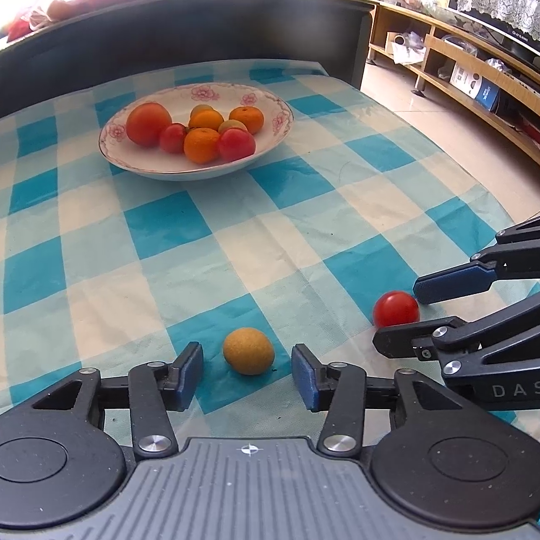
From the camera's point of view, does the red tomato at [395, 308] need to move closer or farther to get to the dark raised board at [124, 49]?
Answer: Farther.
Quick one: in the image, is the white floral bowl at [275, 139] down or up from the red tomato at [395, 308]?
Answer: Up.
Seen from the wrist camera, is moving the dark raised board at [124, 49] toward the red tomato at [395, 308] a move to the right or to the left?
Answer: Right.
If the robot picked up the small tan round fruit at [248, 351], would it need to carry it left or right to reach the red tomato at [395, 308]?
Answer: Right.
